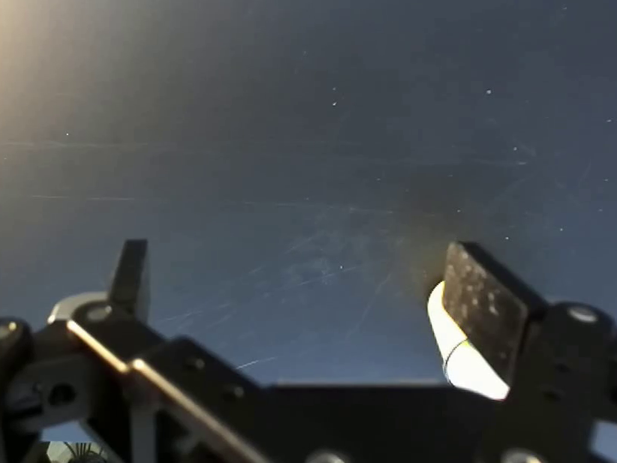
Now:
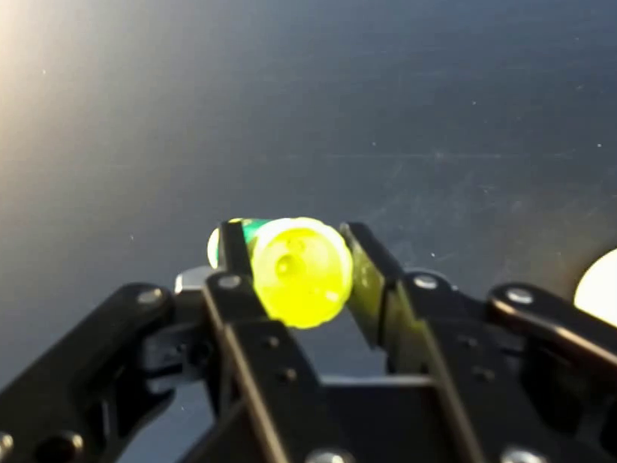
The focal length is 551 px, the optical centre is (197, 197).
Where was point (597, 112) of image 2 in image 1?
[460, 190]
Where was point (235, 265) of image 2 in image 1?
on the gripper
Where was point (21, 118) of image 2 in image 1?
[50, 162]
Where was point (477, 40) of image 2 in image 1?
[384, 140]
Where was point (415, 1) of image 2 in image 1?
[344, 111]
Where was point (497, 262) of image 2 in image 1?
[383, 273]
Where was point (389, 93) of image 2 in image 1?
[321, 168]
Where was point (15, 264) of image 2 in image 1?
[46, 254]
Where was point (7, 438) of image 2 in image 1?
on the gripper
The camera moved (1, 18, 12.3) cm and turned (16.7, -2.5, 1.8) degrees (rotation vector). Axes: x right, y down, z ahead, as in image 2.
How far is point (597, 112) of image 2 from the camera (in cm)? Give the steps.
Same point in image 1: (460, 190)
Lens distortion: small
With the camera's turn undone = (460, 190) rotated by (-16.7, 2.5, -1.8) degrees = (503, 347)
Shift in y = 347 - 112 = 235 px
Pixels from centre = 347 - 197 = 150 px
Depth = (focal length * move down - pixels from centre * move ahead) / shift = (551 * 18 - 150 * 12.3) / 235 = (9918 - 1845) / 235 = 8073 / 235 = 34.4 cm
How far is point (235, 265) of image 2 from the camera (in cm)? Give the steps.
Same point in image 1: it moves with the camera, so can't triangulate
Estimated depth: about 13.8 cm
